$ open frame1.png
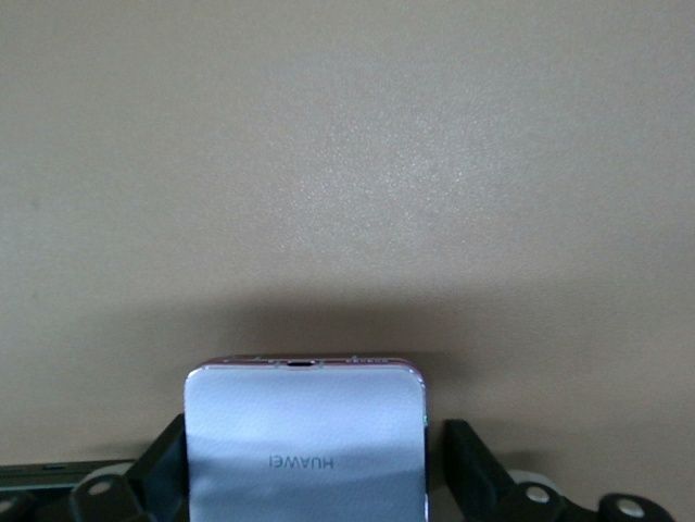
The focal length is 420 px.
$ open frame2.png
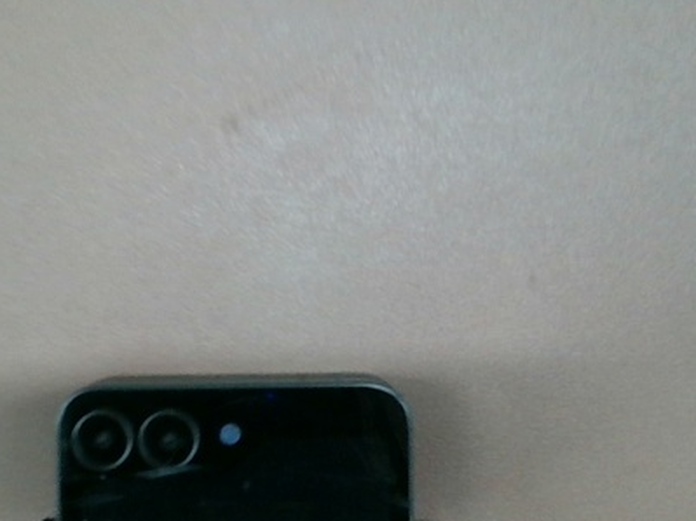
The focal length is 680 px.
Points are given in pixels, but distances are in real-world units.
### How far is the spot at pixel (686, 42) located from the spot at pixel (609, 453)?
About 91 millimeters

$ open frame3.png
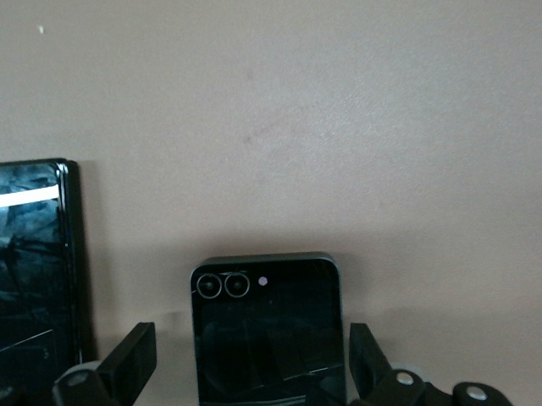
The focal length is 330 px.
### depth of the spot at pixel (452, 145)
About 160 millimeters

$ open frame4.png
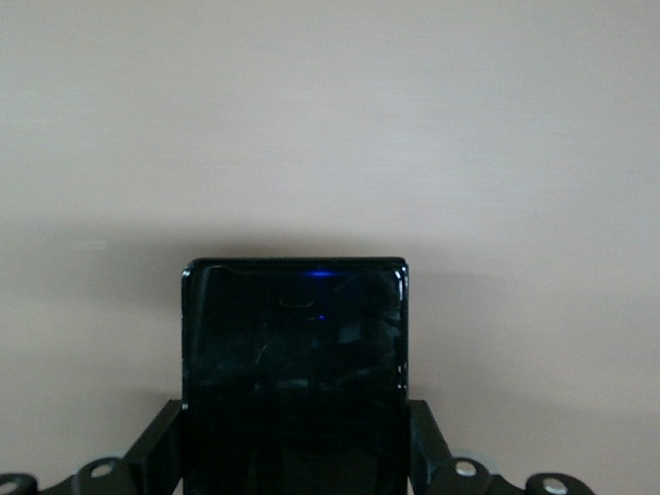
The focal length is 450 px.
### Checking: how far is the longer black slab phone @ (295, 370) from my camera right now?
About 133 millimeters

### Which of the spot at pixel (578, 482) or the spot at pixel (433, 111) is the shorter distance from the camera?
The spot at pixel (578, 482)

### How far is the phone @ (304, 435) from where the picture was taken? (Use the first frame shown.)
About 124 millimeters

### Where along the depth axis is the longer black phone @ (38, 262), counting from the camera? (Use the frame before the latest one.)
About 160 millimeters

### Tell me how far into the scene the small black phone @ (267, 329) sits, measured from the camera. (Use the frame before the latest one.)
About 151 millimeters

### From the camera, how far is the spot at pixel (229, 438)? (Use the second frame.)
About 130 millimeters

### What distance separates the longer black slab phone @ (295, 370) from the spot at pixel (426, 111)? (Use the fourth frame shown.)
About 111 millimeters

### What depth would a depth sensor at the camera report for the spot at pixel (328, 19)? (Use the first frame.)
About 136 millimeters

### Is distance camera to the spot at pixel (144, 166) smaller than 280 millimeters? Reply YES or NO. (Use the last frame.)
YES

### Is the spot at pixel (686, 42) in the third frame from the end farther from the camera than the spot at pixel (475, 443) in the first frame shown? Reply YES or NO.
YES

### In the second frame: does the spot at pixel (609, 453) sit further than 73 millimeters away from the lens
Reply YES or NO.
YES

